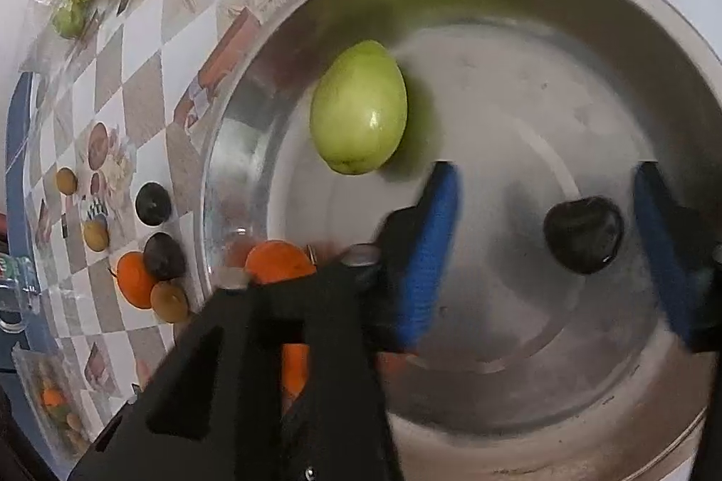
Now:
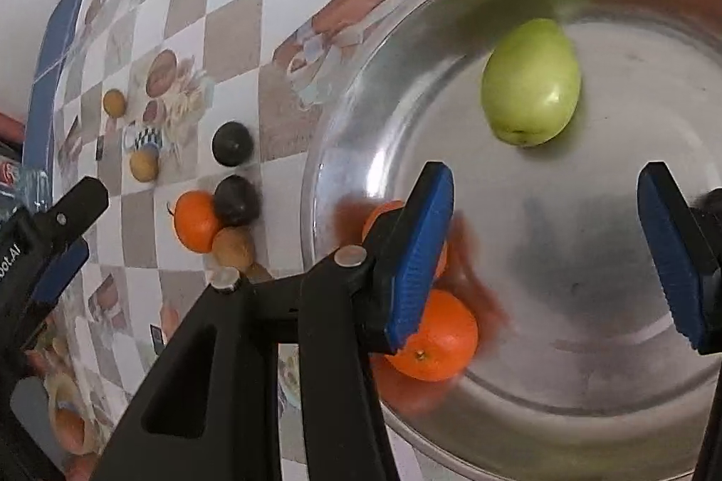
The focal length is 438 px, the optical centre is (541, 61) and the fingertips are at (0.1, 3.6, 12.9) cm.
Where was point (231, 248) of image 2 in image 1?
[164, 301]
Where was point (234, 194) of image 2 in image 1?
[158, 250]
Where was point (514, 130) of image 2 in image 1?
[340, 161]
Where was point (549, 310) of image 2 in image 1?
[424, 334]
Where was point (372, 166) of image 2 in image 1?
[251, 210]
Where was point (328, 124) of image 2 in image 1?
[203, 176]
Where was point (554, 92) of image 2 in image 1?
[373, 117]
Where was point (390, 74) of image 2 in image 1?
[251, 118]
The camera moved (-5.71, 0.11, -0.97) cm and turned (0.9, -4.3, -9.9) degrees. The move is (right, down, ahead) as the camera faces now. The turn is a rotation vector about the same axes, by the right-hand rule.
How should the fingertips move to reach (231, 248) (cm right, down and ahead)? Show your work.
In image 1: (164, 301)
Lens distortion: too large to triangulate
Depth ≈ 17.2 cm
Right of the camera ≈ -16.4 cm
Down from the camera ≈ 9.9 cm
From the fingertips = (right, down, depth) - fingertips = (-16.4, 9.9, 17.2) - (0.1, 3.6, 12.9) = (-16.5, 6.3, 4.3) cm
Between the fingers? no
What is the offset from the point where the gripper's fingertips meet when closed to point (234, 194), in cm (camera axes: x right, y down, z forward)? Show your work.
In image 1: (158, 250)
Lens distortion: too large to triangulate
Depth ≈ 18.0 cm
Right of the camera ≈ -16.1 cm
Down from the camera ≈ 7.0 cm
From the fingertips = (right, down, depth) - fingertips = (-16.1, 7.0, 18.0) - (0.1, 3.6, 12.9) = (-16.2, 3.4, 5.1) cm
Between the fingers? no
